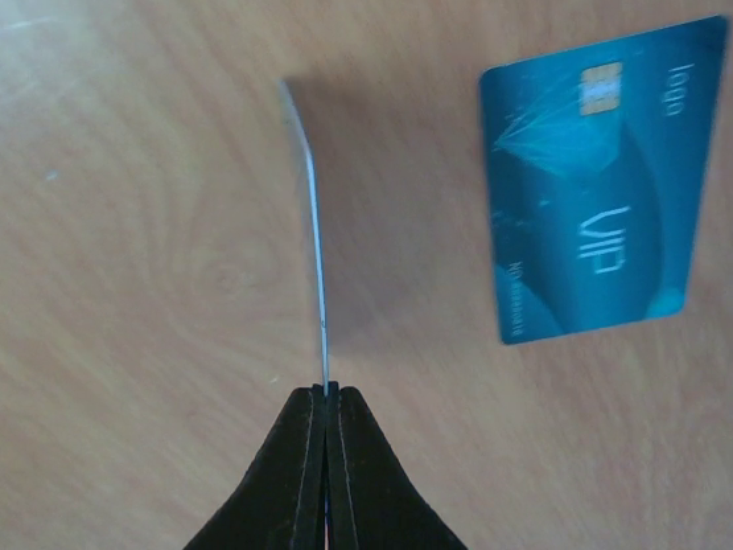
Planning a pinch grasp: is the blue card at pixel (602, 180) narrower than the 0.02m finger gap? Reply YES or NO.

NO.

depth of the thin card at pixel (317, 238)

0.134m.

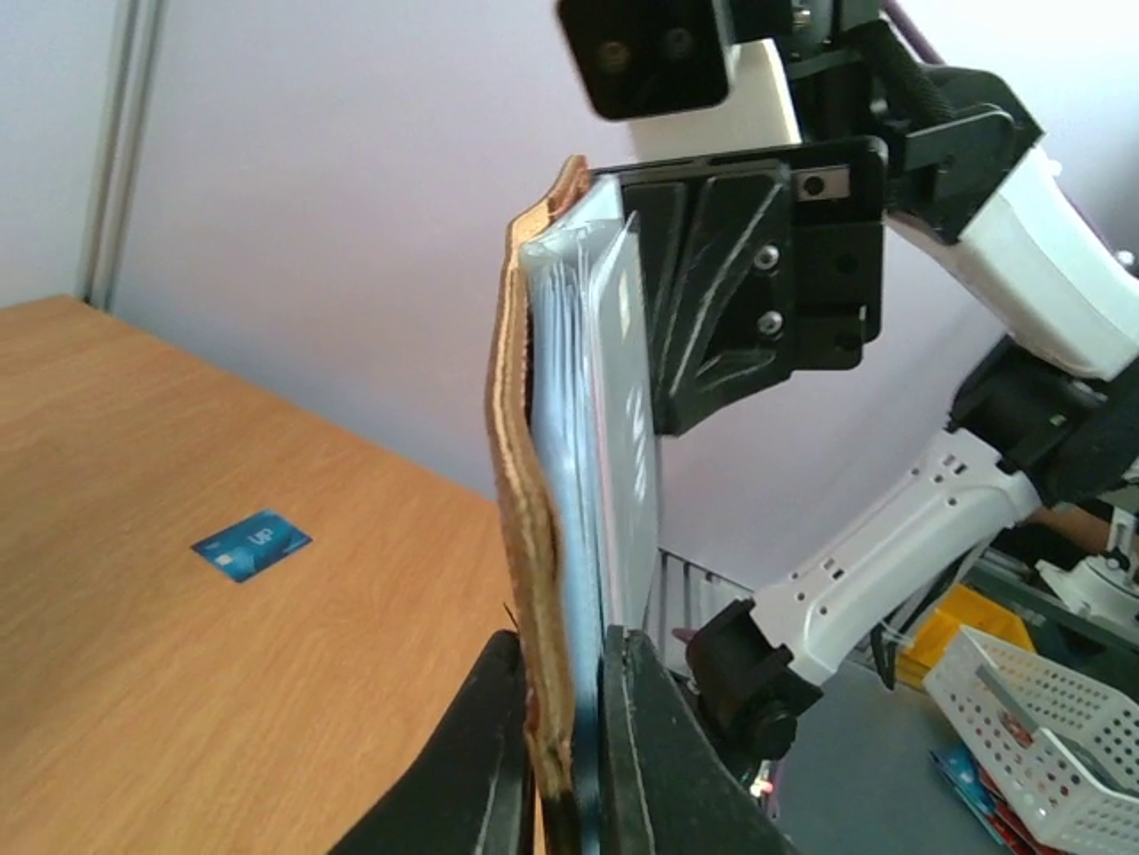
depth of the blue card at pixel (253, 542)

0.574m.

